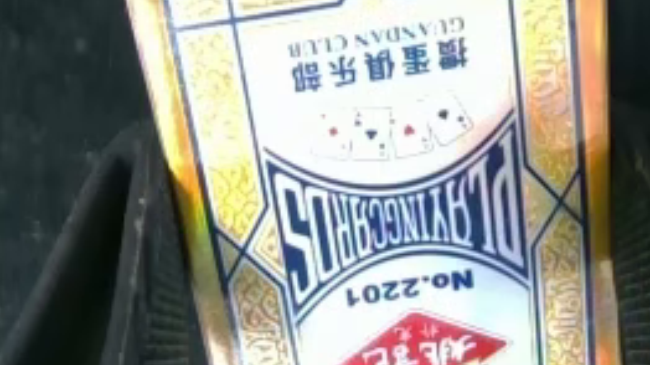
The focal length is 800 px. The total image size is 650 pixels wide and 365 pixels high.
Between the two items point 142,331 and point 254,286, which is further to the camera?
point 254,286

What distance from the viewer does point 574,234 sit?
0.103 metres

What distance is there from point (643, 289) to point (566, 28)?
1.25 inches

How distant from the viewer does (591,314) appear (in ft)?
0.353

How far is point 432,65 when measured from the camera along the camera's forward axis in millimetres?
93

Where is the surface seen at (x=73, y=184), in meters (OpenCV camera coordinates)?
(-0.037, 0.000, 0.117)

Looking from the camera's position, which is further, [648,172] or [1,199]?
[1,199]

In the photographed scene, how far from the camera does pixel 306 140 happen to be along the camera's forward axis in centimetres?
9.5

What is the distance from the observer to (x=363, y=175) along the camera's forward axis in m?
0.097

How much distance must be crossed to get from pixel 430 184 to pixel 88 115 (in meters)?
0.050

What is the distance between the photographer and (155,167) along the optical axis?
9.6 cm

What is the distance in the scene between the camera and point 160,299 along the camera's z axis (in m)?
0.089

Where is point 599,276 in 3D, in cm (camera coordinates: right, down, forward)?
(3.6, 1.2, 10.6)

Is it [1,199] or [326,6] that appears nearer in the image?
[326,6]

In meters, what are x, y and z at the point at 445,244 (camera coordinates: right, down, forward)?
(0.015, 0.008, 0.102)

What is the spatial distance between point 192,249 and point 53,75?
0.033 metres

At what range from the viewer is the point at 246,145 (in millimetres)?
95

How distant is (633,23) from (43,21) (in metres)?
0.083

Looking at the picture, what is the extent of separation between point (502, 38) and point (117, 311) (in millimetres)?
53

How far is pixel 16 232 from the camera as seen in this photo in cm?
11.9

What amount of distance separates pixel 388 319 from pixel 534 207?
0.93 inches
